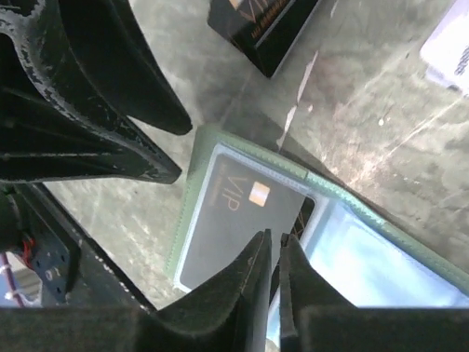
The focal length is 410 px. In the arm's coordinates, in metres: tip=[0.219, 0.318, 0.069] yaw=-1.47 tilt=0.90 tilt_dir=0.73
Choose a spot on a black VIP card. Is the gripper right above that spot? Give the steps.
Black VIP card: at (251, 205)
Where the gripper would land: (339, 215)
Gap right in the picture ≈ -0.050 m
Gap up in the picture ≈ -0.002 m
Picture right, in the arm's axes = (cos(yaw), sin(yaw)) = (cos(-1.47), sin(-1.47)) = (0.101, -0.995)
Picture up, in the arm's axes = (-sin(yaw), cos(yaw)) = (0.995, 0.101)
Move = gap right × picture right + gap up × picture up = -0.050 × (0.101, -0.995) + (-0.002) × (0.995, 0.101) = (-0.007, 0.050) m
Target = tip + move = (0.219, 0.318) + (-0.007, 0.050) = (0.212, 0.368) m
Length of the move = √((-0.007)² + 0.050²) = 0.050 m
Lined up (within 0.02 m)? 0.050 ≥ 0.02, so no
